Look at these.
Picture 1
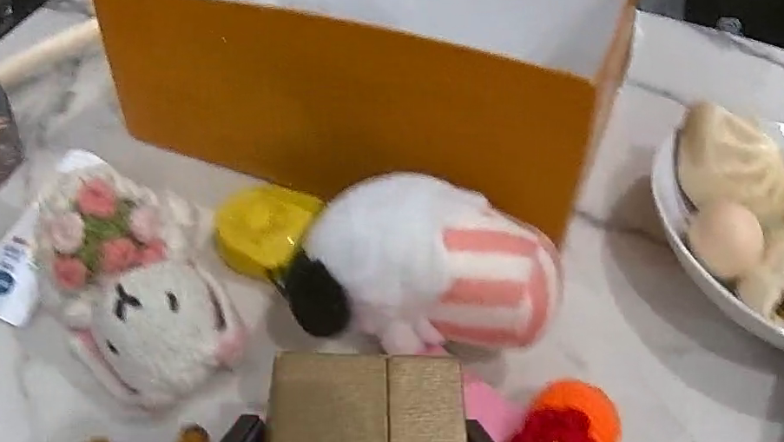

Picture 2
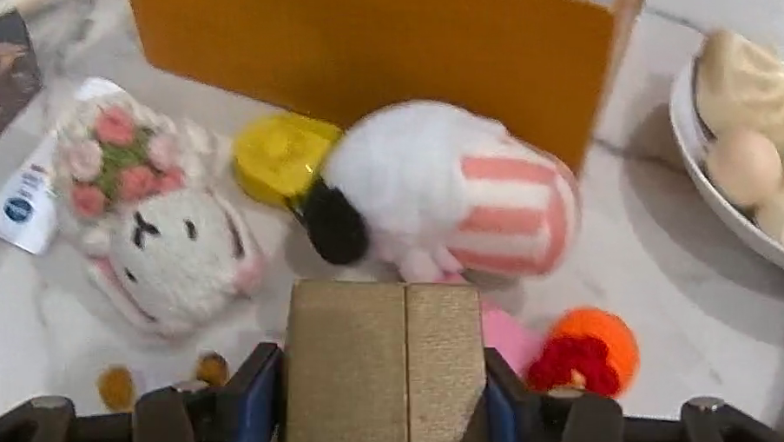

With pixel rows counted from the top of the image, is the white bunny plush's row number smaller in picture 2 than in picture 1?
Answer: Yes
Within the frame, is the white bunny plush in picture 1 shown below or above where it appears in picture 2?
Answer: Below
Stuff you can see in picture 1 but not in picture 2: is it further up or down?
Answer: Up
